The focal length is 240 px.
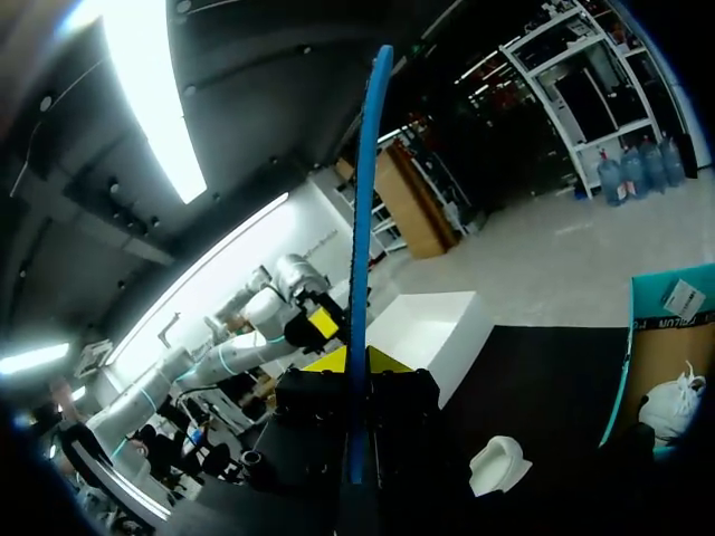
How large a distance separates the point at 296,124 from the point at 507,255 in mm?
4126

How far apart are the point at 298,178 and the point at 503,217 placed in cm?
421.1

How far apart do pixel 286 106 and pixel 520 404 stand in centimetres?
420.1

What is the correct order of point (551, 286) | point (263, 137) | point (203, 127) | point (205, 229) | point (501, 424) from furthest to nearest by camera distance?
point (205, 229) → point (263, 137) → point (203, 127) → point (551, 286) → point (501, 424)

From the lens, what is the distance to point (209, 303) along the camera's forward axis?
3.993m

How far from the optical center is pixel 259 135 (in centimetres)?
338.9

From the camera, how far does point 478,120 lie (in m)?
3.053

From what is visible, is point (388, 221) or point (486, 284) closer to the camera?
point (486, 284)

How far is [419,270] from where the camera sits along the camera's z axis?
3485 mm

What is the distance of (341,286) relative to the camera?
1934mm

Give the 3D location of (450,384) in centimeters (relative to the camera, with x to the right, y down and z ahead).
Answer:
(22.4, 29.8, 49.6)

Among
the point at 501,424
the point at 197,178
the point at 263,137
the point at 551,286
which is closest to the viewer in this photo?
the point at 501,424

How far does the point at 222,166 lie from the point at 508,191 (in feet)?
16.213

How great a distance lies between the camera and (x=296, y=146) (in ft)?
15.673

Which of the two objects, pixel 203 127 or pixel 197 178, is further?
pixel 203 127

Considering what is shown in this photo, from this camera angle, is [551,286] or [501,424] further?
[551,286]

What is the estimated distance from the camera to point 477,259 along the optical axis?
8.341 ft

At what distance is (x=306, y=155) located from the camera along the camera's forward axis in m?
5.038

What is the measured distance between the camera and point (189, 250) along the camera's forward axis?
397.2cm

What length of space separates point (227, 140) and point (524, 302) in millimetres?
4165

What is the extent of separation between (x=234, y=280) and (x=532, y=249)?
4847 millimetres

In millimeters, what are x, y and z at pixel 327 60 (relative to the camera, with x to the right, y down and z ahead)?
(-452, -2906, 2443)

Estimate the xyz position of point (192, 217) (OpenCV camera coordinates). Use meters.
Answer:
(-3.342, -0.929, 3.828)
